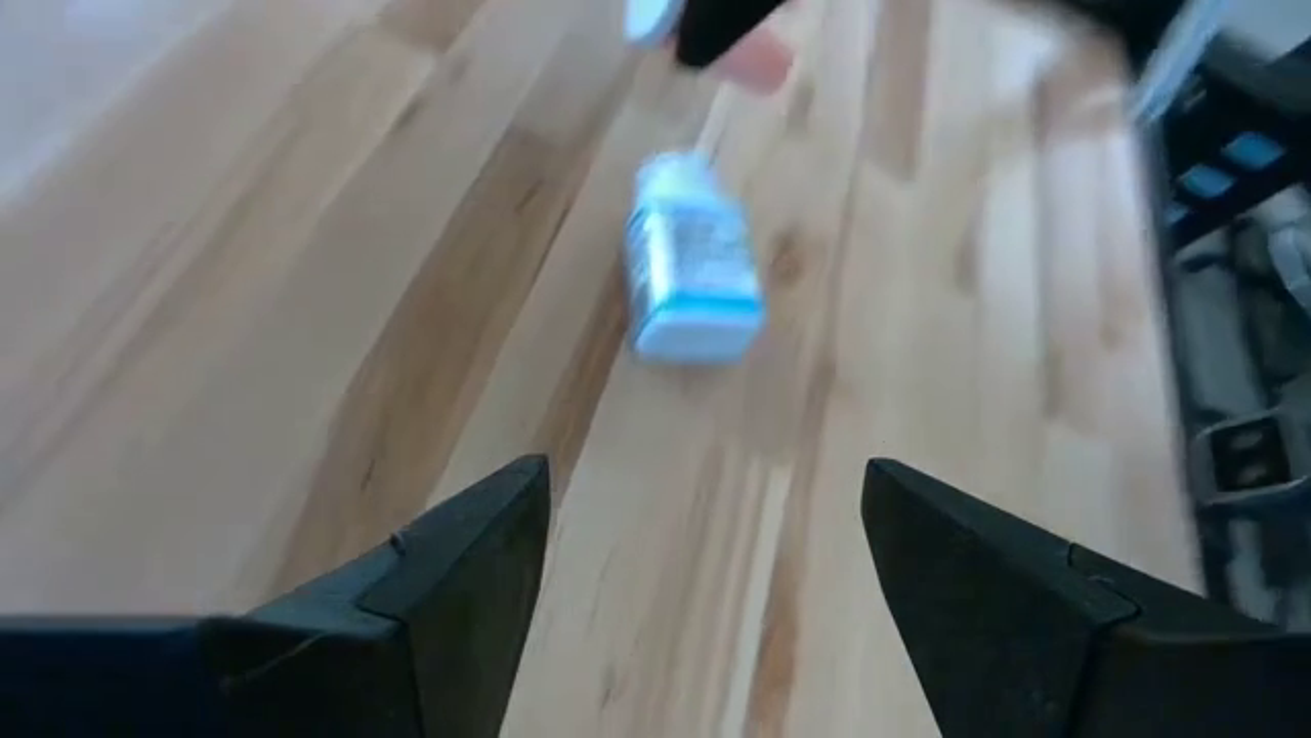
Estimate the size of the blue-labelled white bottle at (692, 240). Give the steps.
Actual size ≈ 9.1 cm
Edge pixels: (686, 155), (701, 362)
Size in pixels = √((701 - 686)² + (362 - 155)²) = 208 px
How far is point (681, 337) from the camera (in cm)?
26.7
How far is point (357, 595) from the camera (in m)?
0.061
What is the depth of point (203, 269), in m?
0.240
